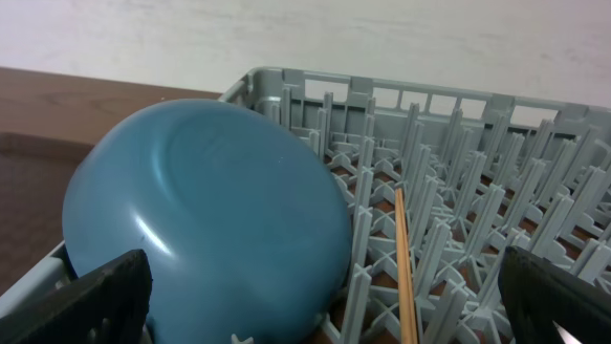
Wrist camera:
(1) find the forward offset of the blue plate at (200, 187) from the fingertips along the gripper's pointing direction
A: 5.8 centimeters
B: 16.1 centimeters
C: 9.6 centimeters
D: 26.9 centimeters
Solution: C
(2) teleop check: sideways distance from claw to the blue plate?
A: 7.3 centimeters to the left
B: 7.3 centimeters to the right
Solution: A
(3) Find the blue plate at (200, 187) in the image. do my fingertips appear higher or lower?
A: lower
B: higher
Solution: A
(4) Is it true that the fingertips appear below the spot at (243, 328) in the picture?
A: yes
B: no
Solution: B
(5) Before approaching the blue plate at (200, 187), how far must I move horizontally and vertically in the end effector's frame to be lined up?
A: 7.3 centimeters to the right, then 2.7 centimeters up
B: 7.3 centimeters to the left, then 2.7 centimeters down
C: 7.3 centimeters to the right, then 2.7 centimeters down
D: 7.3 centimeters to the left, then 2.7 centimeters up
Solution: B
